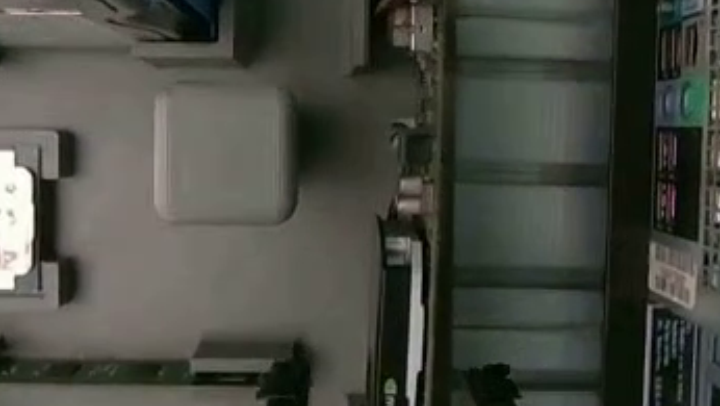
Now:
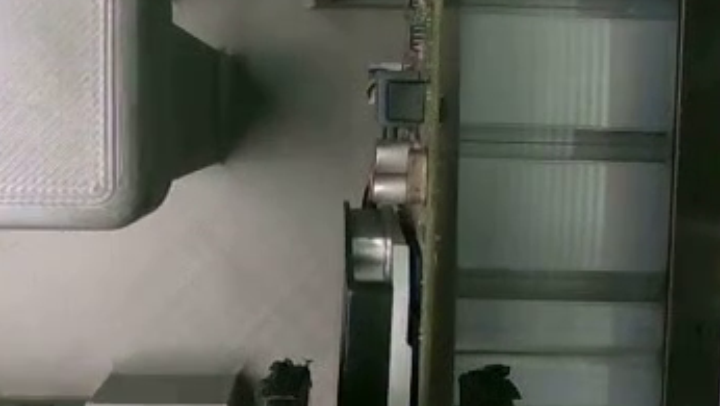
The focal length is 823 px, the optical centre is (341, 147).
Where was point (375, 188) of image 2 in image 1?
[398, 205]
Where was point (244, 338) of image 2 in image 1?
[301, 312]
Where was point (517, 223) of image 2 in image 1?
[498, 231]
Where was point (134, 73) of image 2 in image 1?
[285, 145]
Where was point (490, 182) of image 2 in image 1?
[478, 200]
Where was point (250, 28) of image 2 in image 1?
[304, 89]
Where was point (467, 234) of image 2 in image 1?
[461, 239]
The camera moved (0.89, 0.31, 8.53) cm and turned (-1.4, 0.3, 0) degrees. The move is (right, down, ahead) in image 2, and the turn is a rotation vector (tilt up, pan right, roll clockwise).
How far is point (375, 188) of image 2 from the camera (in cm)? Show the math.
Same point in image 1: (398, 205)
Lens distortion: small
With the camera's turn undone = (398, 205) rotated by (1.4, -0.3, 0) degrees = (394, 185)
Disparity in x = 394 - 375 = 19 px
Pixels from centre = 394 - 341 = 53 px
Depth = (focal length * move right - pixels from centre * move ahead) / disparity = (823 * 0.89 - 53 * 8.53) / 19 = (732.47 - 452.09) / 19 = 280.38 / 19 = 14.8 cm
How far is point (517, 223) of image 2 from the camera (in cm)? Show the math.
Same point in image 1: (498, 231)
Lens distortion: small
With the camera's turn undone = (498, 231) rotated by (1.4, -0.3, 0) degrees = (493, 211)
Disparity in x = 493 - 517 = -24 px
Pixels from centre = 493 - 341 = 152 px
Depth = (focal length * move right - pixels from centre * move ahead) / disparity = (823 * 0.89 - 152 * 8.53) / (-24) = (732.47 - 1296.56) / (-24) = -564.09 / (-24) = 23.5 cm
